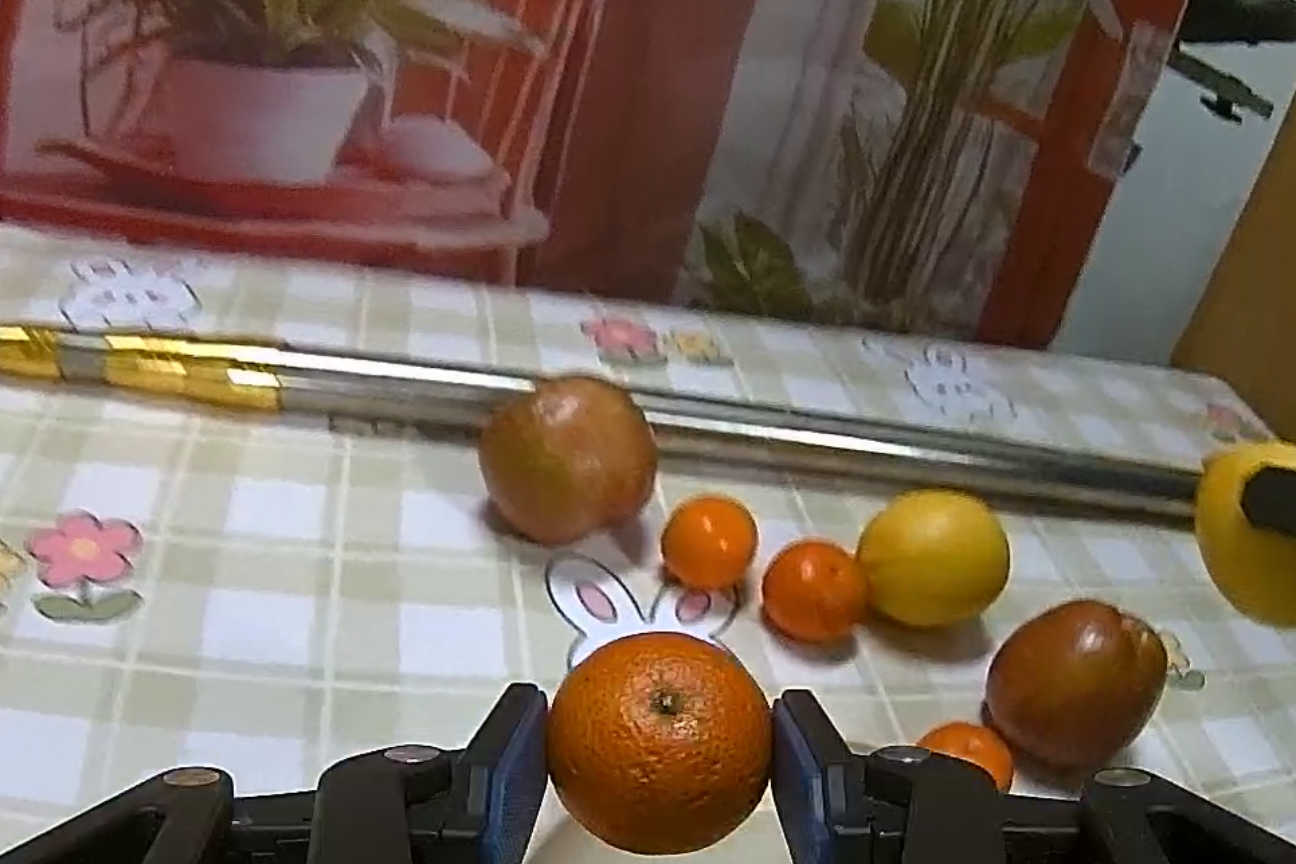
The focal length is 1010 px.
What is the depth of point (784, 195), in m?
0.768
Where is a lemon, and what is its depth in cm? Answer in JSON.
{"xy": [936, 556], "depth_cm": 37.1}
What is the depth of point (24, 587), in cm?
29.6
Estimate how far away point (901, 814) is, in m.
0.106
